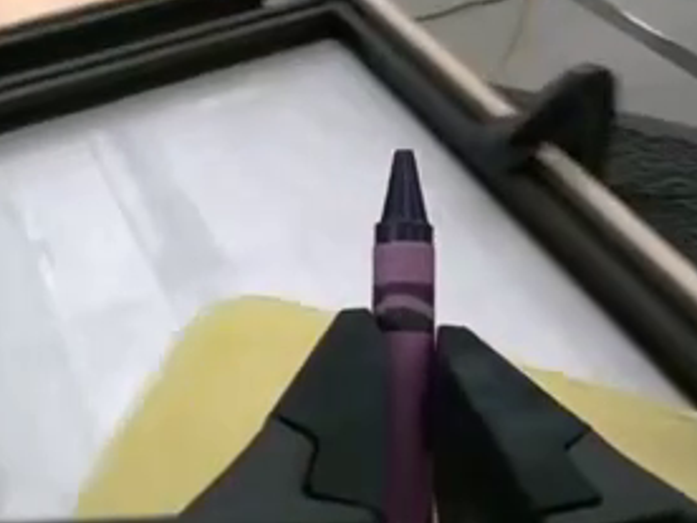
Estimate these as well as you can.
[request] What's the camera depth reading for the purple crayon at <400, 309>? A rough figure will do.
[reply] Depth: 11 centimetres.
[request] Distance of the spot at pixel <524, 236> from camera < 15 centimetres?
[reply] no
[request] Camera distance of the spot at pixel <377, 210>? A rough figure will do.
[reply] Looks like 35 centimetres.
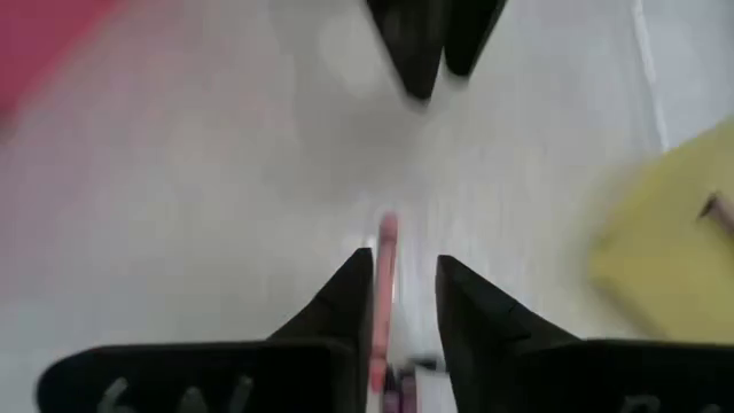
[request] What's the camera depth reading for the pink crayon at <384, 291>? A rough figure will do.
[reply] Depth: 23 centimetres.
[request] Distance of the spot at pixel <715, 233> from camera < 20 centimetres?
[reply] no
[request] Camera distance of the spot at pixel <475, 340>? A rough figure will do.
[reply] Looks like 8 centimetres.
